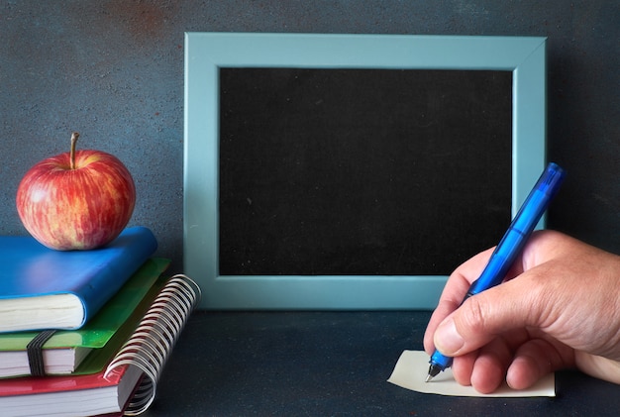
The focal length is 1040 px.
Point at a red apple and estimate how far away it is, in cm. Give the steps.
Pixel: (76, 199)
Edge pixels: (18, 211), (135, 186)
Size in the image = √((135 - 18)² + (211 - 186)²) = 120 px
Actual size ≈ 7.3 cm
Distance = focal length · actual size / size in the image = 1040 · 7.3 / 120 = 63.3 cm
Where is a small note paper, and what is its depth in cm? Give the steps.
Pixel: (449, 386)
Edge pixels: (393, 372), (554, 394)
Size in the image = √((554 - 393)² + (394 - 372)²) = 162 px
Actual size ≈ 8.7 cm
Distance = focal length · actual size / size in the image = 1040 · 8.7 / 162 = 55.9 cm
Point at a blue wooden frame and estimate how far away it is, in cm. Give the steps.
Pixel: (338, 56)
Edge pixels: (186, 220), (543, 53)
Size in the image = √((543 - 186)² + (220 - 53)²) = 394 px
Actual size ≈ 25.9 cm
Distance = focal length · actual size / size in the image = 1040 · 25.9 / 394 = 68.4 cm
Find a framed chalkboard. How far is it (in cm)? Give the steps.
Pixel: (354, 163)
Edge pixels: (184, 205), (544, 116)
Size in the image = √((544 - 184)² + (205 - 116)²) = 371 px
Actual size ≈ 24.5 cm
Distance = focal length · actual size / size in the image = 1040 · 24.5 / 371 = 68.7 cm
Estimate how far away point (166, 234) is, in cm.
73.9
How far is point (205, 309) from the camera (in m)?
0.687
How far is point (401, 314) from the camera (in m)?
0.686
